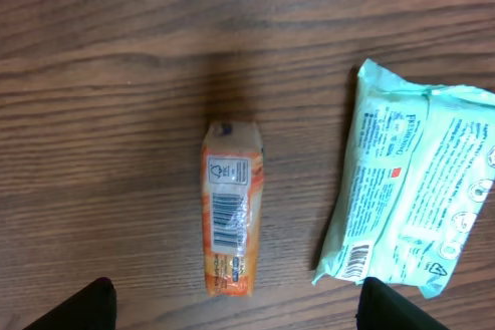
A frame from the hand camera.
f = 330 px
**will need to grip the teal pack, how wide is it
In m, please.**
roughly 0.069 meters

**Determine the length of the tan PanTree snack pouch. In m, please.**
Around 0.082 meters, longest side.

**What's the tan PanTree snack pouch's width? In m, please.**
About 0.024 meters.

